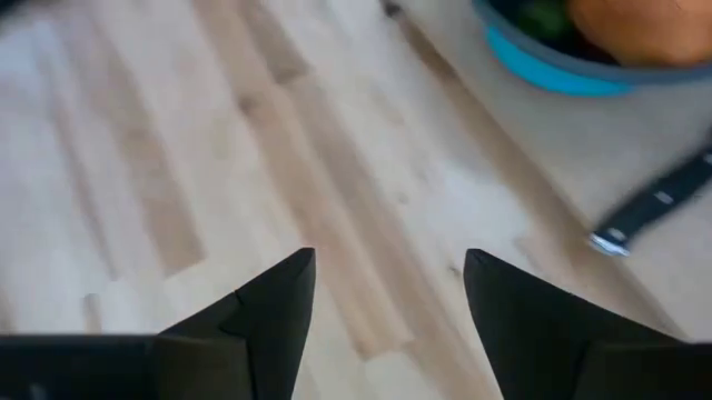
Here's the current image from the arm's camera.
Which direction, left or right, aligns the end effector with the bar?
right

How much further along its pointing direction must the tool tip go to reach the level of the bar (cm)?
13 cm

